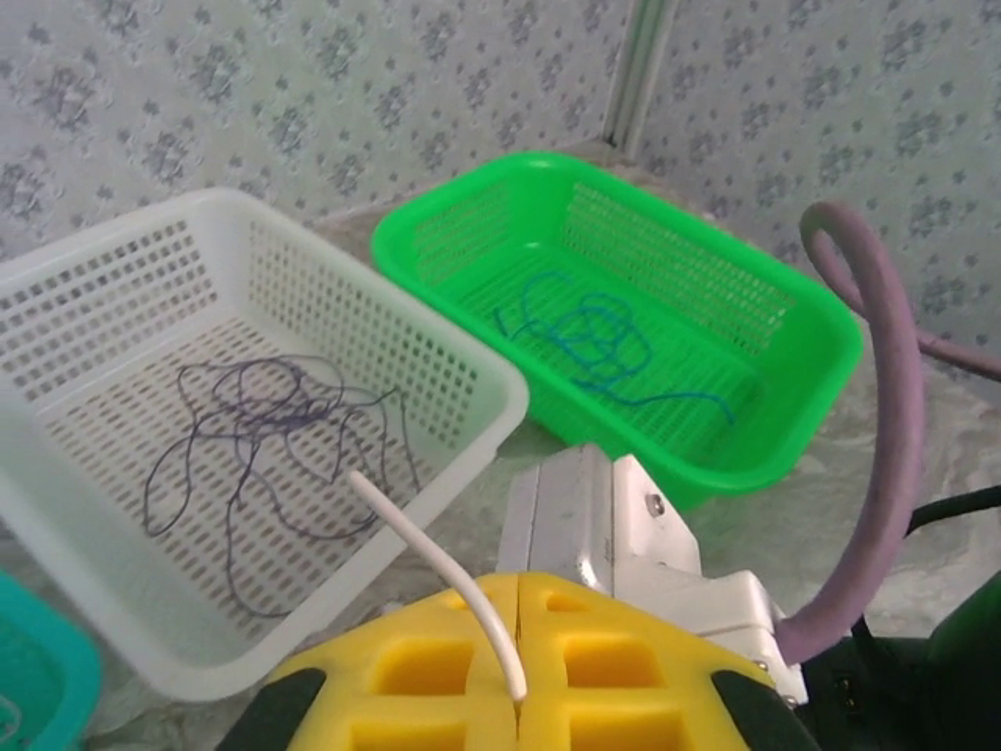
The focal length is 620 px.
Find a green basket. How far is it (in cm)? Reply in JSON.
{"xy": [742, 329], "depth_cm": 57.8}
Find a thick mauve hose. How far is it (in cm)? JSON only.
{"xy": [825, 618], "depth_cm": 10.8}
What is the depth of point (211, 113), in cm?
54.8
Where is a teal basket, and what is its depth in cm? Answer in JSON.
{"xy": [50, 664], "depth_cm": 27.4}
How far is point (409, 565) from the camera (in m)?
0.43
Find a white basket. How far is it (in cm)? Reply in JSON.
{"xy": [204, 274], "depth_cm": 53.1}
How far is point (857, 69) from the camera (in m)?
0.64
